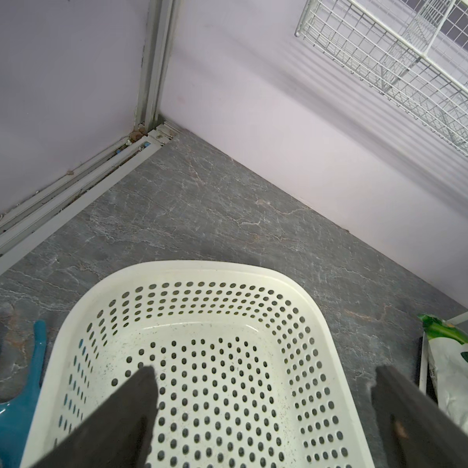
Robot, is the perforated basket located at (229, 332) under 50 cm from your finger tips? Answer yes or no.
Yes
